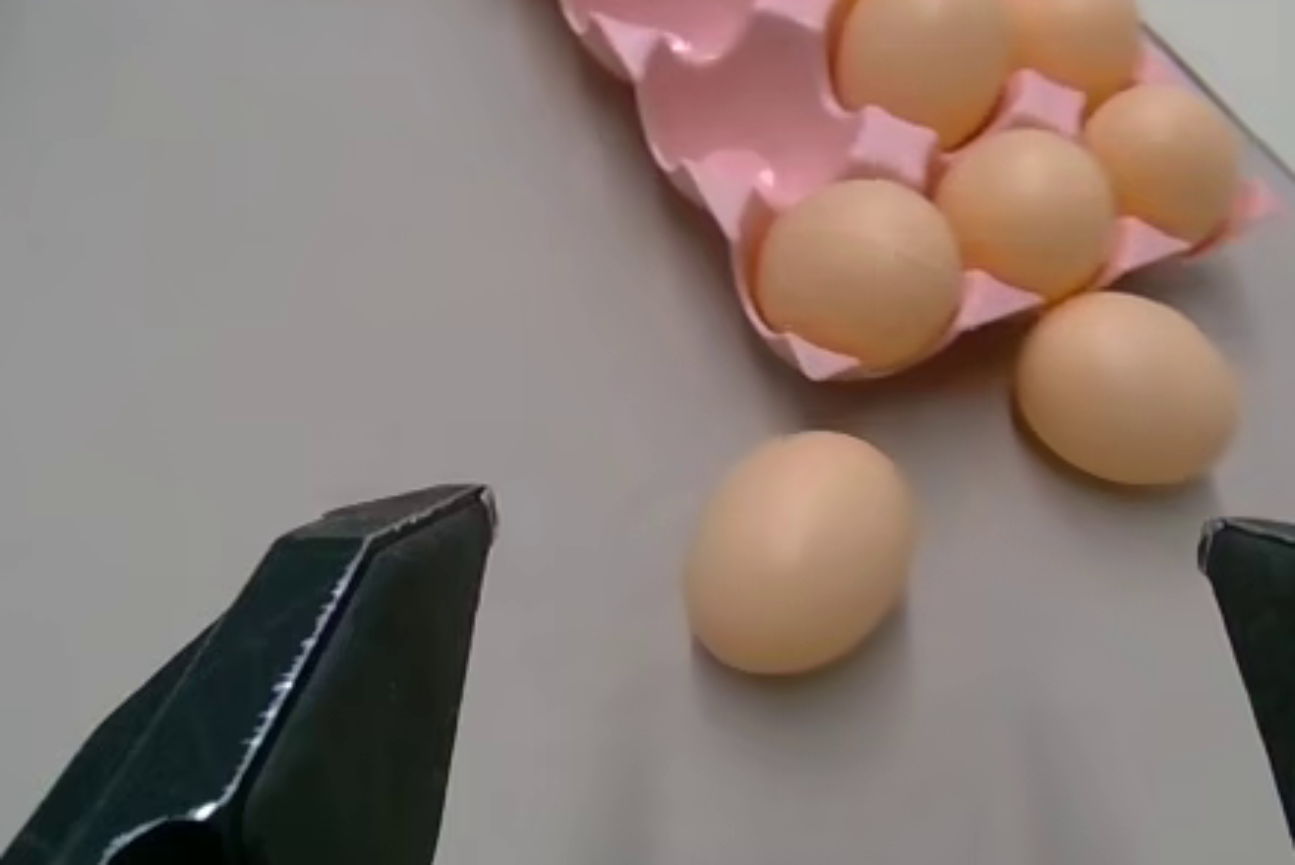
> How wide do my fingers need to spread to hold the egg @ (803, 541) (centimeters)? No need to be exact.
5 cm
> Say the depth of the egg @ (803, 541). (Unit: centimeters) No need to be exact.
20 cm
